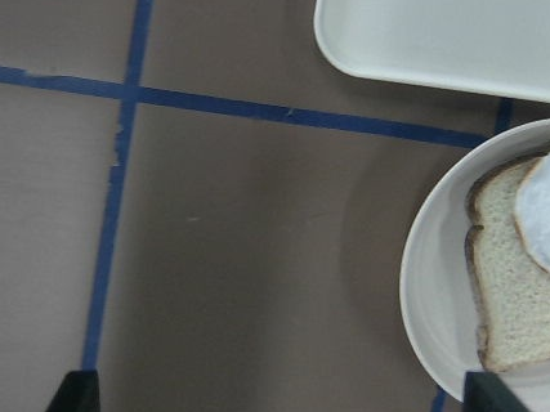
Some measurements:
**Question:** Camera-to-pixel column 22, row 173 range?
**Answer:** 35.4 centimetres

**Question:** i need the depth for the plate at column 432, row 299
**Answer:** 40.5 centimetres

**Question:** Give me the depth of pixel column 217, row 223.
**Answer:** 38.0 centimetres

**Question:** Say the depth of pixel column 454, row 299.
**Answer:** 41.0 centimetres

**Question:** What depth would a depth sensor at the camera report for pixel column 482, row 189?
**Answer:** 38.6 centimetres

